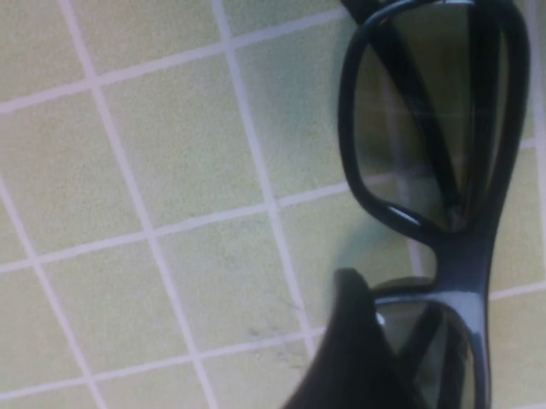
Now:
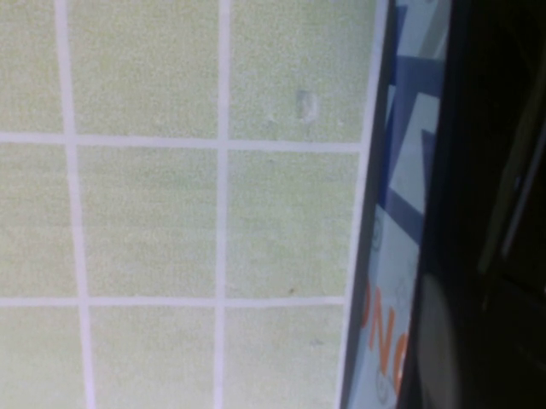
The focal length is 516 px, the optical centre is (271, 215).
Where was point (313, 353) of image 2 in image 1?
out of view
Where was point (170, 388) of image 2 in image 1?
out of view
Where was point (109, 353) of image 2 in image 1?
out of view
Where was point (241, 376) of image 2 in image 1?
out of view
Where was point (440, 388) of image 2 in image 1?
on the gripper
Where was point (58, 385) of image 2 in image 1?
out of view
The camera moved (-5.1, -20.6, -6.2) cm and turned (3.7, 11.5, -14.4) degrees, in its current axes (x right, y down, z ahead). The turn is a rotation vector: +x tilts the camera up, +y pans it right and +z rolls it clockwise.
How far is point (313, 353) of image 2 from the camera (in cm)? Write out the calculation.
Match in image 1: out of view, so can't triangulate
Depth ≈ 16.5 cm
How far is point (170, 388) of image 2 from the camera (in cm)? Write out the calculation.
Match in image 1: out of view, so can't triangulate
Depth ≈ 16.5 cm
